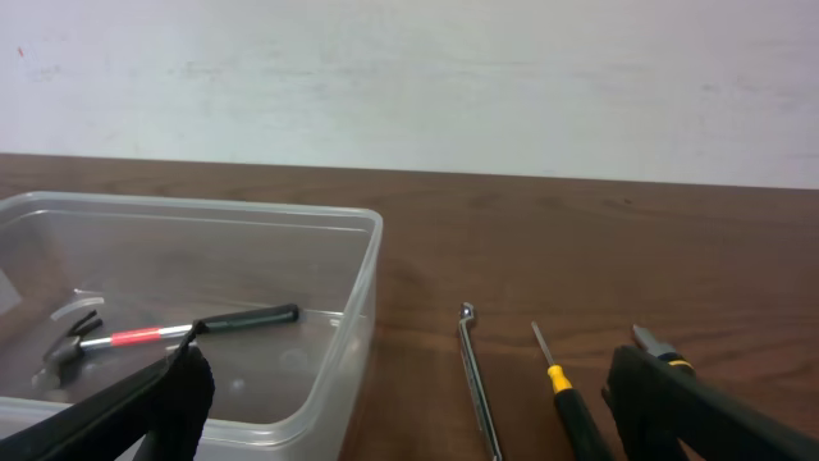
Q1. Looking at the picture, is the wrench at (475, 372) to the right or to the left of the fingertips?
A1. right

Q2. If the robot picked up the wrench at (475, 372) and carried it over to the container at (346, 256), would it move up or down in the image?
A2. up

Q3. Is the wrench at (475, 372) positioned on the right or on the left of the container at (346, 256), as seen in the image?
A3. right

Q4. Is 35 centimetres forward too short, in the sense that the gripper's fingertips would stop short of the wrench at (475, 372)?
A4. no

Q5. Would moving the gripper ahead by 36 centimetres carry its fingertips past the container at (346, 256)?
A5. yes

